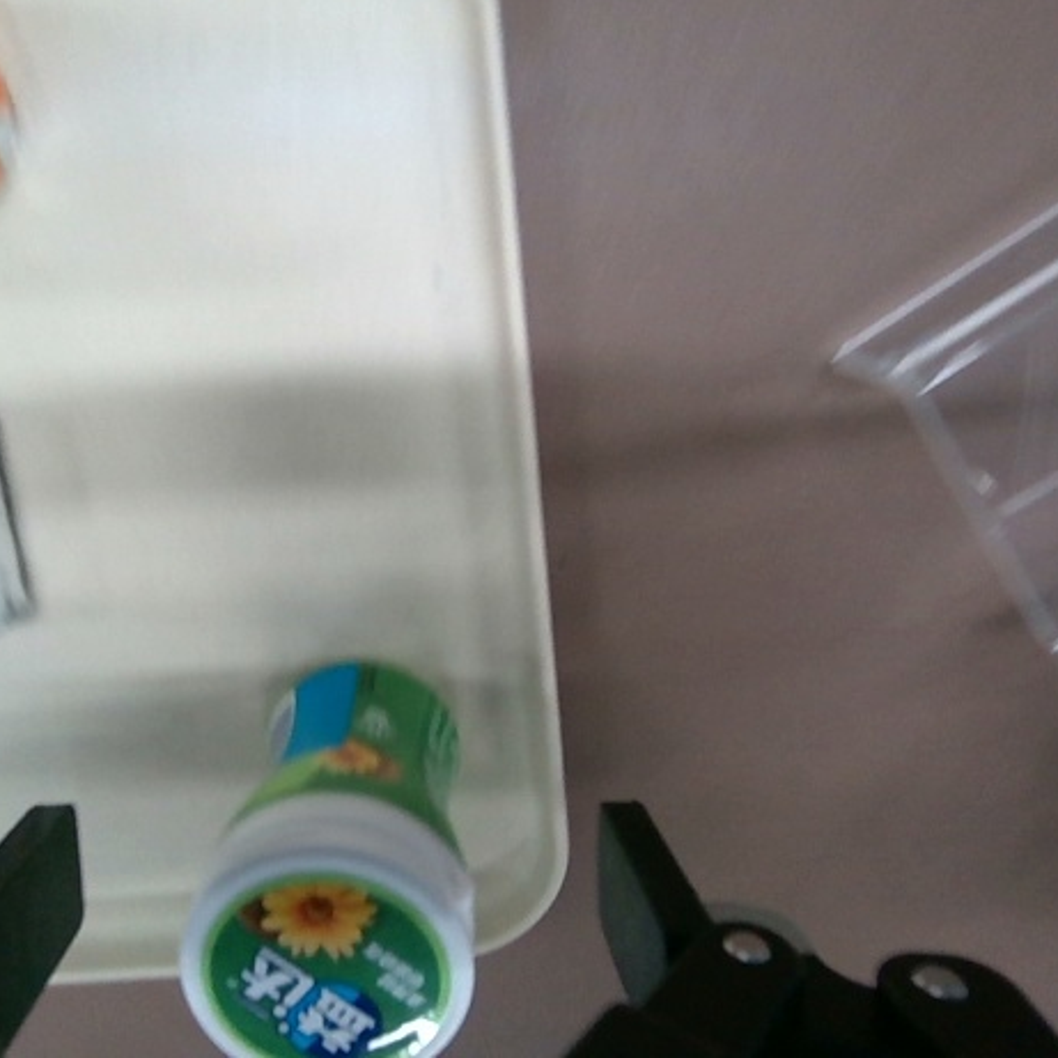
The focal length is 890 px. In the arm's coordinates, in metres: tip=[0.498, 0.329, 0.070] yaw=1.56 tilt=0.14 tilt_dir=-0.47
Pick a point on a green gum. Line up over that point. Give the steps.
Green gum: at (338, 868)
Spot straight below the gripper: (350, 797)
Offset right in the picture ≈ -0.001 m
Offset up in the picture ≈ -0.008 m
Picture right, in the arm's axes = (cos(yaw), sin(yaw)) = (cos(1.56), sin(1.56)) = (0.011, 1.000)
Picture up, in the arm's axes = (-sin(yaw), cos(yaw)) = (-1.000, 0.011)
Move = offset right * picture right + offset up * picture up = -0.001 * (0.011, 1.000) + (-0.008) * (-1.000, 0.011) = (0.008, -0.001) m
New position = tip + move = (0.498, 0.329) + (0.008, -0.001) = (0.506, 0.328) m
Length of the move = sqrt(0.008^2 + (-0.001)^2) = 0.008 m
Lined up to begin with (within 0.02 m)? 0.008 < 0.02, so yes
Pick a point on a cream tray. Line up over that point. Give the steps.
Cream tray: at (235, 235)
Spot straight below the gripper: (350, 797)
Offset right in the picture ≈ -0.033 m
Offset up in the picture ≈ 0.101 m
Picture right, in the arm's axes = (cos(yaw), sin(yaw)) = (cos(1.56), sin(1.56)) = (0.011, 1.000)
Picture up, in the arm's axes = (-sin(yaw), cos(yaw)) = (-1.000, 0.011)
Move = offset right * picture right + offset up * picture up = -0.033 * (0.011, 1.000) + 0.101 * (-1.000, 0.011) = (-0.101, -0.032) m
New position = tip + move = (0.498, 0.329) + (-0.101, -0.032) = (0.397, 0.297) m
Length of the move = sqrt((-0.101)^2 + (-0.032)^2) = 0.106 m
Lined up to begin with (within 0.02 m)? 0.106 >= 0.02, so no
